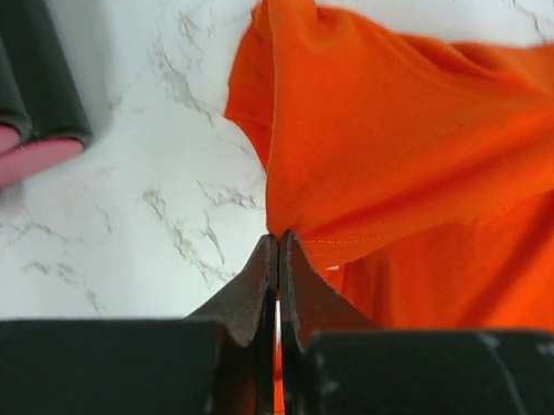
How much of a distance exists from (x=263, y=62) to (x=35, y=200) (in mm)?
195

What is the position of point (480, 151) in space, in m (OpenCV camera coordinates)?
(0.103, -0.028, 0.215)

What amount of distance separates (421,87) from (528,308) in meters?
0.152

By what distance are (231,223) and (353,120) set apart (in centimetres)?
12.2

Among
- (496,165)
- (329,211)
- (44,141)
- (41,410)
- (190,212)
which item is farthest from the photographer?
(190,212)

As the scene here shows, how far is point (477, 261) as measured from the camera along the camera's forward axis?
0.879 feet

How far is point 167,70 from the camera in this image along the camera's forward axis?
0.301 metres

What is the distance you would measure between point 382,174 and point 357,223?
2.6cm

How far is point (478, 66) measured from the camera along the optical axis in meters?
0.238

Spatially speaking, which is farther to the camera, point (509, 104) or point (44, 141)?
point (44, 141)

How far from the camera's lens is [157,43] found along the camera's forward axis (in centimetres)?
30.2

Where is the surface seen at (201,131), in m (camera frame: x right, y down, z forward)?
(-0.052, -0.052, 0.298)

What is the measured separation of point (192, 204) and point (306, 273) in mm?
206

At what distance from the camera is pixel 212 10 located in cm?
29.5

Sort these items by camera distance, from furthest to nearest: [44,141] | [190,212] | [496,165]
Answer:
[190,212] > [44,141] > [496,165]

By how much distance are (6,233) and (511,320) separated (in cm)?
35.4

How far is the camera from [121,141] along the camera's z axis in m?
0.308

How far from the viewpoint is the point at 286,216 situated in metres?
0.175

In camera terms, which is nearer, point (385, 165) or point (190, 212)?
point (385, 165)

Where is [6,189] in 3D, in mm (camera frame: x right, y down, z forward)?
(-202, -14, 323)

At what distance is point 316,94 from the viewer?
0.210m

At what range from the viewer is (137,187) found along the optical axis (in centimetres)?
30.7

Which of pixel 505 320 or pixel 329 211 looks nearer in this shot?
pixel 329 211
